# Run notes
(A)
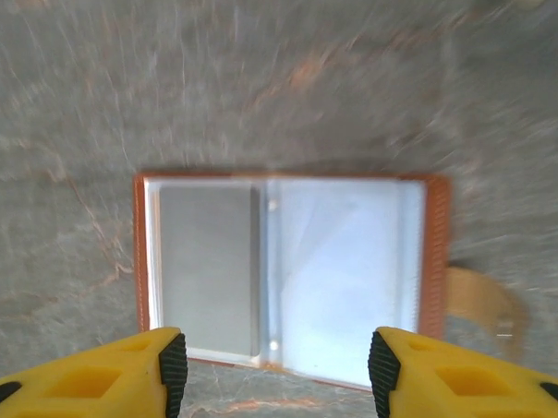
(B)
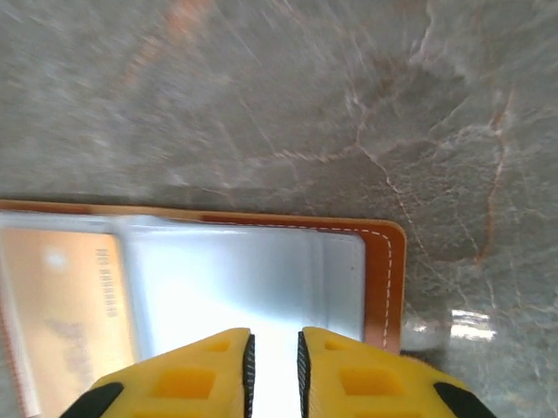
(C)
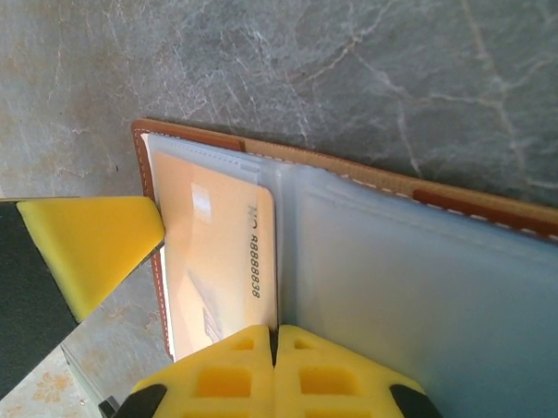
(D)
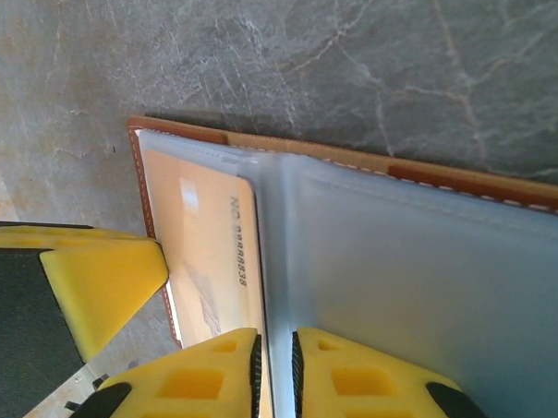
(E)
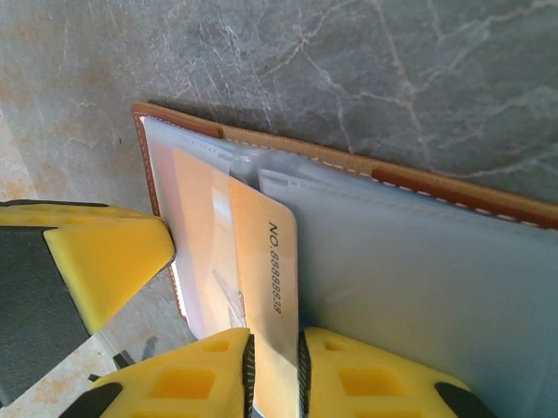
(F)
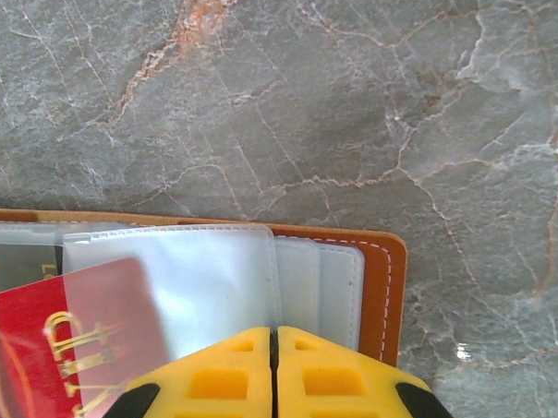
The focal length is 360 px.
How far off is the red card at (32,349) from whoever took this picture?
0.085 metres.
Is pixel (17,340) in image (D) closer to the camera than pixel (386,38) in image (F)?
No.
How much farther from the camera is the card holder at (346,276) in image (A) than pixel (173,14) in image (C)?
0.076 metres.
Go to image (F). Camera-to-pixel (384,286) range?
0.087 metres.
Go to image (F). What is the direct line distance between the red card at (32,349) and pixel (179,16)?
0.088 metres.
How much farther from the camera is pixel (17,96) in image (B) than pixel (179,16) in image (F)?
0.036 metres.
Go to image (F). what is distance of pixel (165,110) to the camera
0.093 metres.
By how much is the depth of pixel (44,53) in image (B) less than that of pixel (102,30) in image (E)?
0.020 metres.
